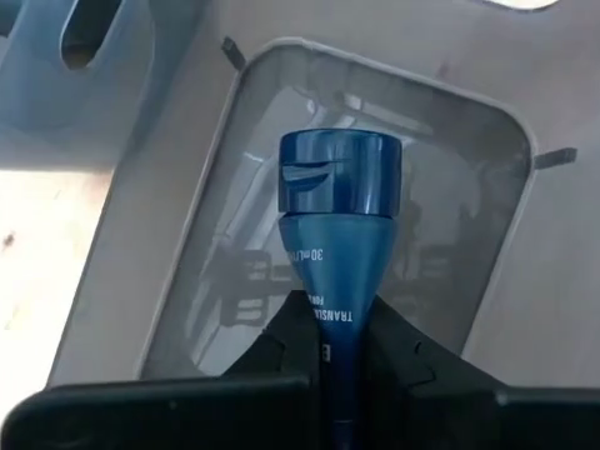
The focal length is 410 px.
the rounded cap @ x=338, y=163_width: 0.7 inches
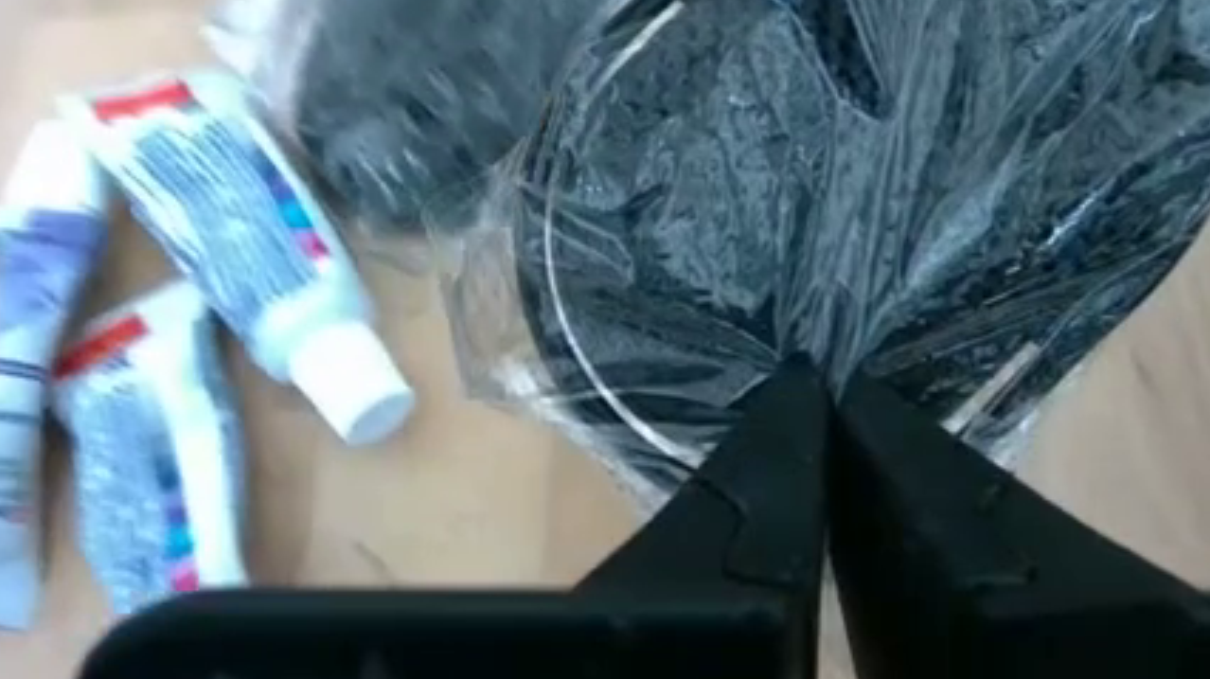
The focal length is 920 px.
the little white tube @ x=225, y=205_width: 1.1 inches
